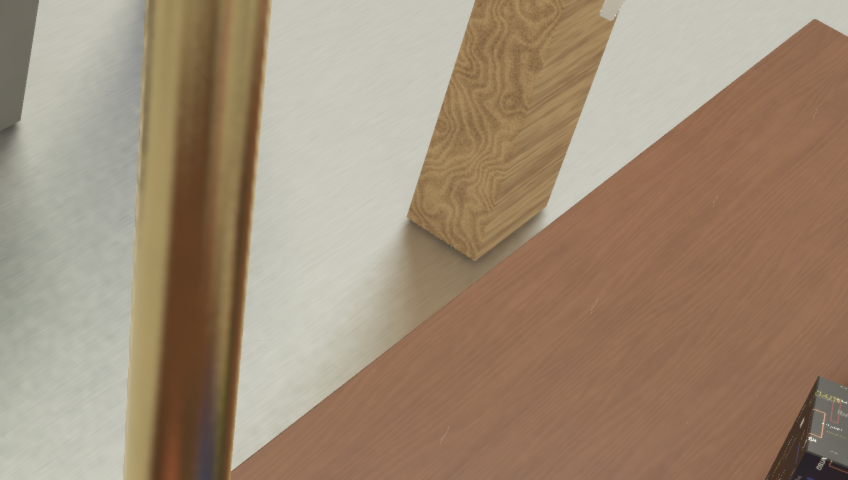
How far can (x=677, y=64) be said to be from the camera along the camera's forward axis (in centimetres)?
307.3

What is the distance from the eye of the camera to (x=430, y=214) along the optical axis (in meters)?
2.540

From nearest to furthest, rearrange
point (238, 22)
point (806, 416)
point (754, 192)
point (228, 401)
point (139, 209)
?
point (238, 22), point (139, 209), point (228, 401), point (806, 416), point (754, 192)

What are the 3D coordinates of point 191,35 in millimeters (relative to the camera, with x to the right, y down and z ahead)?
(-95, -83, 783)

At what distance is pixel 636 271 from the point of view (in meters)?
1.504

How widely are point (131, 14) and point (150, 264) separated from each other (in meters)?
1.985

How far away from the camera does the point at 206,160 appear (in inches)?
32.13

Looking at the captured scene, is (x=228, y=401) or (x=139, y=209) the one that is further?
(x=228, y=401)

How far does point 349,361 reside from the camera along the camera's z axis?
2.318 m

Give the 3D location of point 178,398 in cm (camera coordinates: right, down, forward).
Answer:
(-11.4, 7.3, 88.7)

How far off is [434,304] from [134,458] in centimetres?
153.3

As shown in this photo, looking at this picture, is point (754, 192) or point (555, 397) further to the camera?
point (754, 192)

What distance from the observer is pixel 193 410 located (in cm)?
89.1

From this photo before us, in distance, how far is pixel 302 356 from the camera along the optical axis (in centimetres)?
230.4

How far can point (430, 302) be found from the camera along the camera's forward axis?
2.445 meters

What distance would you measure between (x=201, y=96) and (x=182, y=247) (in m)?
0.077

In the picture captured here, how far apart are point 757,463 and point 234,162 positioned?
65.5 cm

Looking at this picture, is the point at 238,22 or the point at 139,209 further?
the point at 139,209

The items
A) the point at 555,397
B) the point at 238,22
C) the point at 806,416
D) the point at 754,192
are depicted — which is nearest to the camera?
the point at 238,22

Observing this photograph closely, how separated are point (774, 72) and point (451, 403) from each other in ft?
2.067

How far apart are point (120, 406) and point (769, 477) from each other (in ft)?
3.768

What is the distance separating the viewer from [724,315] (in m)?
1.488

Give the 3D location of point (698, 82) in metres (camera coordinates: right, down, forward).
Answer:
(0.436, -0.250, 3.046)
